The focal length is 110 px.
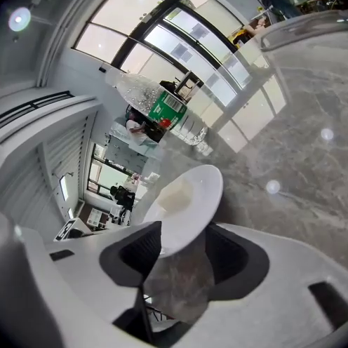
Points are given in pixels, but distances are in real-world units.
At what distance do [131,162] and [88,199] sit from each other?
4.132 m

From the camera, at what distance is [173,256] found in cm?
15.1

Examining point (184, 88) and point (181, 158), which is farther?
point (184, 88)

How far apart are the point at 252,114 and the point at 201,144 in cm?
11.7

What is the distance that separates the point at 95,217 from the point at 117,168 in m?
3.341

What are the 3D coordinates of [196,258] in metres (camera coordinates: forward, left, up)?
(0.117, -0.028, -0.112)

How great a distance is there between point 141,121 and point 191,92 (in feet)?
5.765

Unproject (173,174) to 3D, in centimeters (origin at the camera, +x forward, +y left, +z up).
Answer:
(28.2, 0.1, -0.1)

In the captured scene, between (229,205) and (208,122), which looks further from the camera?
(208,122)

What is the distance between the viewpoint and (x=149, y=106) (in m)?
0.171

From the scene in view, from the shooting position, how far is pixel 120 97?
2.500 metres

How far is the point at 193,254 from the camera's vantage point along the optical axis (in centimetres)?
12.3

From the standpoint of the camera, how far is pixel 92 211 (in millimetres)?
5114

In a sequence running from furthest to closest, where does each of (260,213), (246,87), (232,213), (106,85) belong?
(106,85), (246,87), (232,213), (260,213)

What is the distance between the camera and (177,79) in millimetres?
2430

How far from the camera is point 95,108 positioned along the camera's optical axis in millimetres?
2435

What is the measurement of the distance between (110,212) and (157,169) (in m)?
6.419

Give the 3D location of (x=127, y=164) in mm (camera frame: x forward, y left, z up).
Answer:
(3651, 1650, 334)

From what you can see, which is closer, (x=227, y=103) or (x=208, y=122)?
(x=227, y=103)

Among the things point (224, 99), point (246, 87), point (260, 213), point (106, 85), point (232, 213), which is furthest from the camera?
point (106, 85)

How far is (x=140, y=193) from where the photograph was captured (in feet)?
1.594

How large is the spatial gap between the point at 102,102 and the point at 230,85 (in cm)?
379.3

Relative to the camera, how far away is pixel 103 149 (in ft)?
12.294
